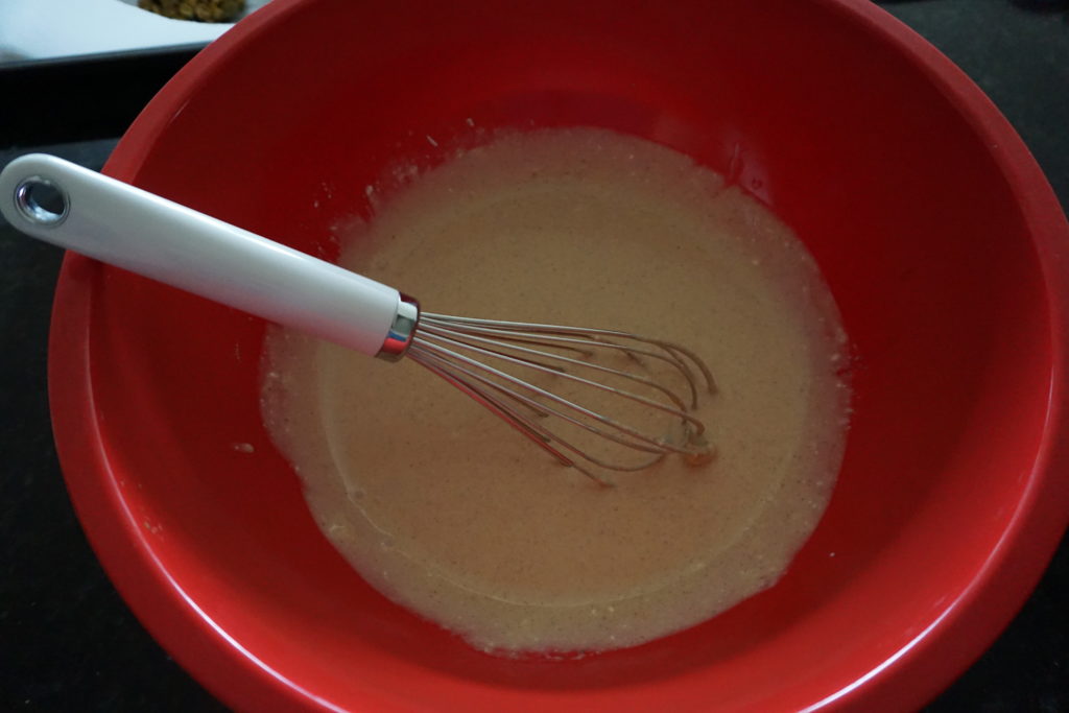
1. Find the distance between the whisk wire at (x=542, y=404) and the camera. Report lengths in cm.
Roughly 47.9 cm.
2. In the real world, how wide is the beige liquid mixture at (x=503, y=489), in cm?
About 23.1 cm.
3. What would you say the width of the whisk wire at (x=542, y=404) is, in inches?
Around 2.0 in across.
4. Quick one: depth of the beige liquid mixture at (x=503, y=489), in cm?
The beige liquid mixture at (x=503, y=489) sits about 46.6 cm away.
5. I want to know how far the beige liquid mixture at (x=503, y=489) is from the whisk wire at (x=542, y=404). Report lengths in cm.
Just about 3.9 cm.
